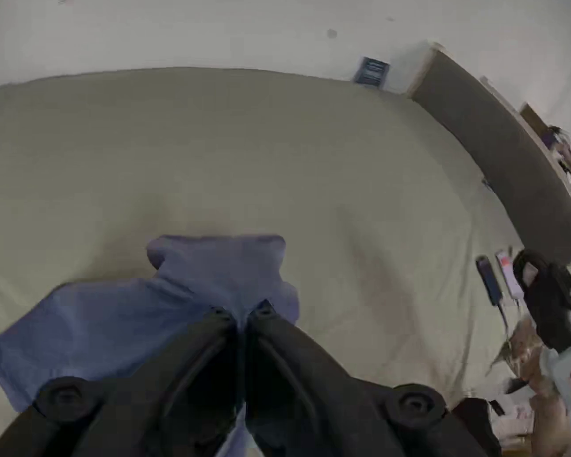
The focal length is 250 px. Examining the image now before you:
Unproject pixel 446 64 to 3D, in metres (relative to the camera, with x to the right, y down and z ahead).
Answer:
(0.811, -0.724, 0.868)

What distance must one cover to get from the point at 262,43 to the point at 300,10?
190 millimetres

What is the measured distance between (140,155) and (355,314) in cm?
52.2

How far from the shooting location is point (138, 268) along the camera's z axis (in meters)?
0.338

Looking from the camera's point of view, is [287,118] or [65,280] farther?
[287,118]

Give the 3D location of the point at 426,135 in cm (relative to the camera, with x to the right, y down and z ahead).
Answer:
(58.4, -34.9, 87.8)

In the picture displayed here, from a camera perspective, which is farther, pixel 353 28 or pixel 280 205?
pixel 353 28

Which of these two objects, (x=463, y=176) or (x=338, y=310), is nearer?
(x=338, y=310)

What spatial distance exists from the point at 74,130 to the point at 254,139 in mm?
459

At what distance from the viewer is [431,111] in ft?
3.341

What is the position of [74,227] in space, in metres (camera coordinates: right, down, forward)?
(-0.356, 0.011, 0.324)

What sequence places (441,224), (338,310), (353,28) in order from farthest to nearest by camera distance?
(353,28)
(441,224)
(338,310)

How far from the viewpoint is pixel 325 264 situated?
0.452 m

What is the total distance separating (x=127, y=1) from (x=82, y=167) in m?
0.567

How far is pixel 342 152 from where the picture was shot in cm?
64.4

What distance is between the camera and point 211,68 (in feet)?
2.445

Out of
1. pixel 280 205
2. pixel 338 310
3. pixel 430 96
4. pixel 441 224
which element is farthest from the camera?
pixel 430 96

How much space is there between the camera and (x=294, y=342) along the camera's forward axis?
0.266ft

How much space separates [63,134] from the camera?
0.406 meters

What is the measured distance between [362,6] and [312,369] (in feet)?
3.758

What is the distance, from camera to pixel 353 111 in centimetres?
80.7

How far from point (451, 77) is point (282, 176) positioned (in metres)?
1.038

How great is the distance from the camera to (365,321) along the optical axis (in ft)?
1.371
